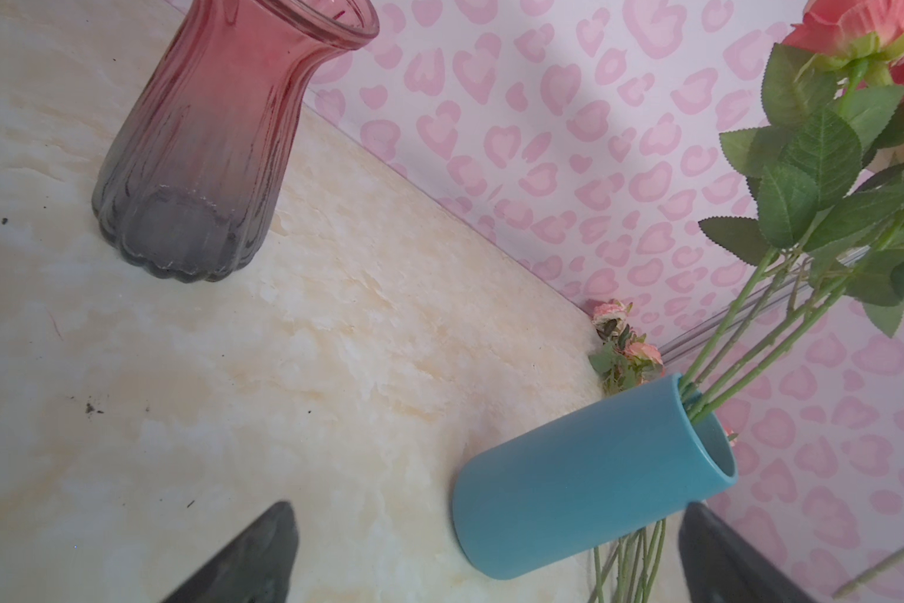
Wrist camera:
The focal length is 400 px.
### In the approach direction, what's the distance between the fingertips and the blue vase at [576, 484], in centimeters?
That'd be 13.2 centimeters.

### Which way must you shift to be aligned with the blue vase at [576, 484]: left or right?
Going by the photo, right.

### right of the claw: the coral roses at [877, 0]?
yes

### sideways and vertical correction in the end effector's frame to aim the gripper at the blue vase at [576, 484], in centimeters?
You'd move 6.7 centimeters to the right and 14.5 centimeters down.

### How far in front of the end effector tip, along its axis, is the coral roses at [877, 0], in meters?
0.213 meters.

